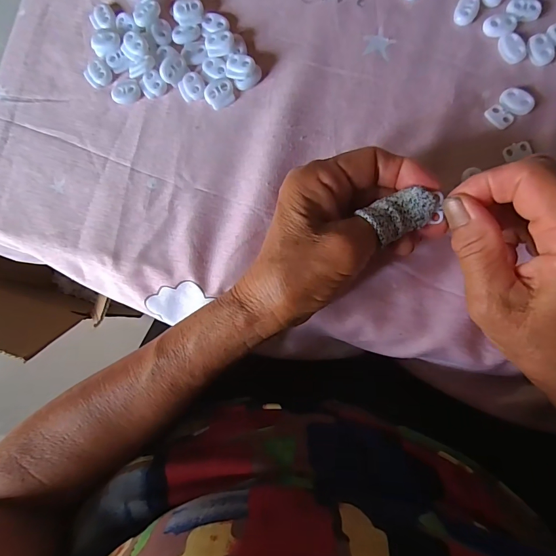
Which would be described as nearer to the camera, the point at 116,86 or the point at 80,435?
the point at 80,435

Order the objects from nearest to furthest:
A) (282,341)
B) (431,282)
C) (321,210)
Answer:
(321,210) → (431,282) → (282,341)

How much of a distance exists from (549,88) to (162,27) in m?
0.286

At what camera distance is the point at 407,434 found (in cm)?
24.5

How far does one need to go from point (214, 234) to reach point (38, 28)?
0.753 ft

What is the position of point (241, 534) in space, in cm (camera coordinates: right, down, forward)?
(-1.5, 10.4, 15.0)

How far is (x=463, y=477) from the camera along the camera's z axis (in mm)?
229

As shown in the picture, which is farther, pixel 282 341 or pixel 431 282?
pixel 282 341

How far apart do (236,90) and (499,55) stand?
0.625 feet

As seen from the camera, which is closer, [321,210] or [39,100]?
[321,210]

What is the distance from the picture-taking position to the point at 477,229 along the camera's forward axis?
191 millimetres

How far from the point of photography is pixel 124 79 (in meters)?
0.288

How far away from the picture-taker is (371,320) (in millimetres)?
254

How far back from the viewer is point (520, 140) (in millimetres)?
256

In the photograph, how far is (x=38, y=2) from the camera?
304 millimetres

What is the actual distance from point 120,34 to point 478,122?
0.902 feet

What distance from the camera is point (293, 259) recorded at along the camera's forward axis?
193 millimetres

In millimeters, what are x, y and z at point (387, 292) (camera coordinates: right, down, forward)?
(75, 10, 256)

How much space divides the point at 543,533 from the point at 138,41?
17.00 inches

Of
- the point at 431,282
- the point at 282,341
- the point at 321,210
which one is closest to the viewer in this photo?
the point at 321,210

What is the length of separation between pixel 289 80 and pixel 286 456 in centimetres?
25.7

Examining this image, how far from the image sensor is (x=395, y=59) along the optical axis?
273 mm

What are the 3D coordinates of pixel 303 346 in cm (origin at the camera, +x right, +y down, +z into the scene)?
(1.9, 5.2, 28.1)
